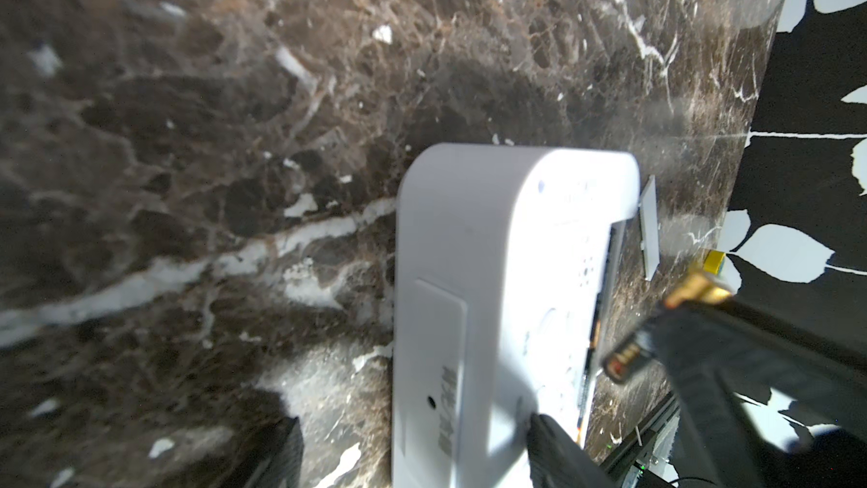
If the gripper moves to the left, does it get farther from the copper-topped battery? Write 1 for yes and 0 for no.
Answer:
1
Robot gripper question: is the alarm within 2cm of the fingertips in a straight line? Write 1 for yes and 0 for no.
Answer:
0
Which way, closer to the camera or farther from it, must the thin white cover plate @ column 649, row 229 be carried to arrive at the alarm?
Answer:
closer
Within the camera frame, is the alarm situated up or down from the thin white cover plate @ column 649, row 229?
Answer:
down
Is the copper-topped battery a place that the thin white cover plate @ column 649, row 229 reaches by moving closer to the camera or farther from the camera?
Answer:
closer
Which side should the gripper move toward to decrease its distance from the thin white cover plate @ column 649, row 229?
Answer:
right
